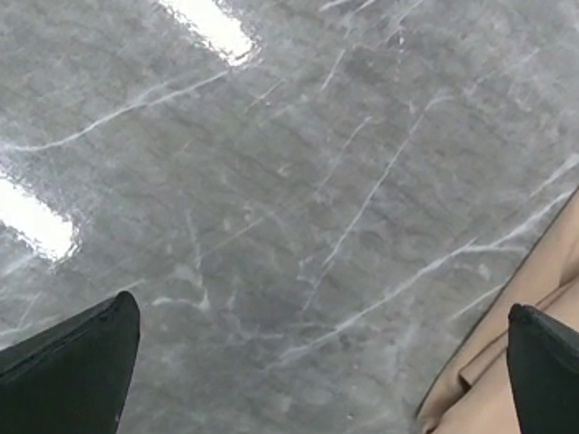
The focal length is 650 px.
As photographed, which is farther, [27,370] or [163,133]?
[163,133]

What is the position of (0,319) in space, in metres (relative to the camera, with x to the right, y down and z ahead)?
(-0.120, 0.043, 0.277)

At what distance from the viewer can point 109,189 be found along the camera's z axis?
0.277 metres

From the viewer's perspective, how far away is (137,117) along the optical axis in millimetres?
274

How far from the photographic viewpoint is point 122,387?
144 millimetres

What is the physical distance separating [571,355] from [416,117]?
0.679 ft

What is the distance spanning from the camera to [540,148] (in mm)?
314

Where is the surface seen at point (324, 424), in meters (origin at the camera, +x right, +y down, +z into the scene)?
(0.018, 0.103, 0.314)

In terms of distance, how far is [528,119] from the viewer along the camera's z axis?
310mm

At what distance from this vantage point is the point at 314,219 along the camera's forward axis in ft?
0.973

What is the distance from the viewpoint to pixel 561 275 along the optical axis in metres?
0.329

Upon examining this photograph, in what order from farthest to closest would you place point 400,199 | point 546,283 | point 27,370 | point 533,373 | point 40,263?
point 546,283
point 400,199
point 40,263
point 533,373
point 27,370

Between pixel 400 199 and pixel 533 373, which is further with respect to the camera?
pixel 400 199

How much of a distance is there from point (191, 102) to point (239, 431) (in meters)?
0.154

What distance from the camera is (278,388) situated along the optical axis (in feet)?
1.005

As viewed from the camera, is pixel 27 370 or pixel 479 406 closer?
pixel 27 370

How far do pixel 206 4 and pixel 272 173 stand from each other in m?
0.076

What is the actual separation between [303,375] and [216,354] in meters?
0.044

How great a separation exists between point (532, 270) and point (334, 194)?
11.5cm

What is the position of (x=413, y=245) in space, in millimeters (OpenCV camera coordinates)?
(60, 14, 309)

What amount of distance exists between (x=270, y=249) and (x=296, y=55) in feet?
0.284

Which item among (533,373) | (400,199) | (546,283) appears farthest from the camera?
(546,283)

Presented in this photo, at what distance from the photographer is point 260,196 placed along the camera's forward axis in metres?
0.290
